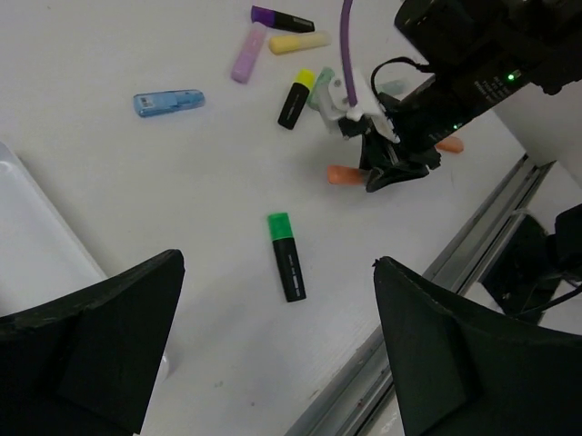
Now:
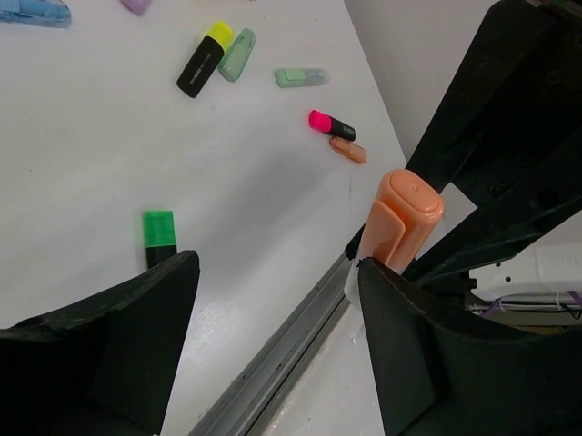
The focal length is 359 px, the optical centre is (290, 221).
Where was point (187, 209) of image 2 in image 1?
[299, 211]
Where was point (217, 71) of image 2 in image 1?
[307, 105]
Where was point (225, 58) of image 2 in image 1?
[311, 94]
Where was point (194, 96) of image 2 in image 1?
[291, 128]
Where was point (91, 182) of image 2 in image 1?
[230, 200]
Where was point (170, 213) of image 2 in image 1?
[286, 213]
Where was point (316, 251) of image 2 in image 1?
[423, 236]
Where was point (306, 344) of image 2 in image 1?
hidden
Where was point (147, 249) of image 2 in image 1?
[273, 242]
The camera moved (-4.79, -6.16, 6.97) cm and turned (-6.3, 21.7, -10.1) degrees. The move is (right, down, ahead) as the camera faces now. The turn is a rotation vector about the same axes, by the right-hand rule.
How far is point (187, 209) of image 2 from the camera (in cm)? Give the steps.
Match in image 1: (299, 211)
Lens distortion: small
Corrected for the turn = (299, 211) rotated by (6.3, -21.7, 10.1) degrees = (163, 158)
Parallax in y = 158 − 209 = -51 px
Pixels from centre = 158 − 221 = -63 px
Depth = (focal length × move down − pixels from centre × move ahead) / parallax = (359 × (-6.16) − (-63) × 6.97) / (-51) = (-2211.44 − (-439.11)) / (-51) = -1772.33 / (-51) = 34.8 cm
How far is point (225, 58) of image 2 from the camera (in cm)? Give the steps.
Match in image 1: (311, 94)
Lens distortion: small
Corrected for the turn = (311, 94) rotated by (6.3, -21.7, 10.1) degrees = (198, 35)
Parallax in x = 198 − 225 = -27 px
Pixels from centre = 198 − 290 = -92 px
Depth = (focal length × move right − pixels from centre × move ahead) / parallax = (359 × (-4.79) − (-92) × 6.97) / (-27) = (-1719.61 − (-641.24)) / (-27) = -1078.37 / (-27) = 39.9 cm
